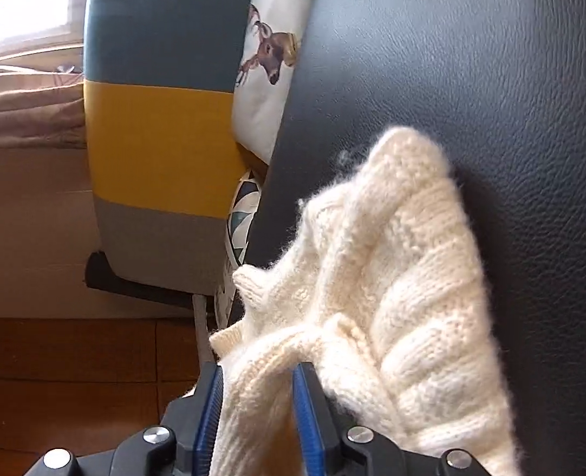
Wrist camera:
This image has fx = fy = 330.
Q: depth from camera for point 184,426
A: 8cm
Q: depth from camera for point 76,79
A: 73cm
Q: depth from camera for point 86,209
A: 110cm
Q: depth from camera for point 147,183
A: 85cm
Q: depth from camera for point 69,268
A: 124cm
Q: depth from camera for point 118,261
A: 106cm
